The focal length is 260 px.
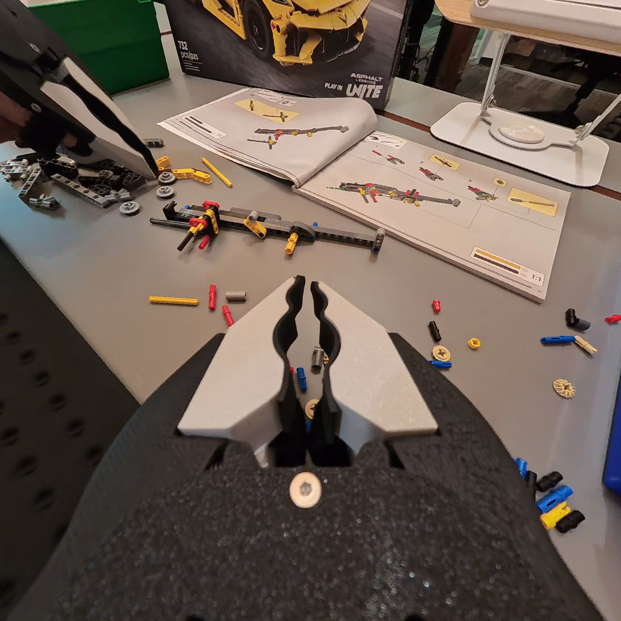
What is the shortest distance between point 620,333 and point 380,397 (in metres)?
0.273

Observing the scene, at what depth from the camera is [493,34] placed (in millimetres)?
2577

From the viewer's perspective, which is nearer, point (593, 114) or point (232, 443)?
point (232, 443)

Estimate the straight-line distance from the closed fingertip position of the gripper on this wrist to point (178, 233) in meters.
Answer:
0.181

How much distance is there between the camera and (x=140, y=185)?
0.300m

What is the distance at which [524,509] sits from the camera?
0.165 ft

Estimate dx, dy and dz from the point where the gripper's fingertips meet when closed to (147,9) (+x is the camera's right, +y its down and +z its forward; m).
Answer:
(-0.251, -0.449, 0.249)

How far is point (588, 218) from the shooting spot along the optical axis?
294 mm

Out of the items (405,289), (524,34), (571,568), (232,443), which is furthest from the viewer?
(524,34)

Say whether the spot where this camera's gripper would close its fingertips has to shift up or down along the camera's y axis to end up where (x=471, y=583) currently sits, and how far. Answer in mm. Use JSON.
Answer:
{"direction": "down", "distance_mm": 56}

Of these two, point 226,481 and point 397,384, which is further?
point 397,384

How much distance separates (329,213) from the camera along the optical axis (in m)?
0.286

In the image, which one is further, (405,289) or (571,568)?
(405,289)

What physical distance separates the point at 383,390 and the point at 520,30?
42.3cm

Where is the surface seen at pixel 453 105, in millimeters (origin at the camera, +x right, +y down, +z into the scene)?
(251, -358, 456)

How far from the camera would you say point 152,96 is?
43.3 cm

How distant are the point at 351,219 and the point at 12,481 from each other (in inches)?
12.11

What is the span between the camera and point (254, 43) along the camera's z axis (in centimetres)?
41.9

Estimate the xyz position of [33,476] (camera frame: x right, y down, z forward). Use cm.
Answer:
(-13.9, 8.3, 13.1)

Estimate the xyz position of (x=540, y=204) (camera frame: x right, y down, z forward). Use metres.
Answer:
(0.265, -0.122, 0.300)

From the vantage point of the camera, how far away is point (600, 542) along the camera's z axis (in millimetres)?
140

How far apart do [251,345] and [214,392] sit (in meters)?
0.021

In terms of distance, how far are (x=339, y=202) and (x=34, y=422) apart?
0.297 meters

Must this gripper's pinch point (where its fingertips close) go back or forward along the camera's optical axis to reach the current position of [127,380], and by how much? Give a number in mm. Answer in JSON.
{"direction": "forward", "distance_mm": 27}

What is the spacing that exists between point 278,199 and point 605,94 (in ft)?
11.683

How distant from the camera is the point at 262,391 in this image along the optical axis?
0.073 m

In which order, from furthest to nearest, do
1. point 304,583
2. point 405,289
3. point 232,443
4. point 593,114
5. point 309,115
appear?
1. point 593,114
2. point 309,115
3. point 405,289
4. point 232,443
5. point 304,583
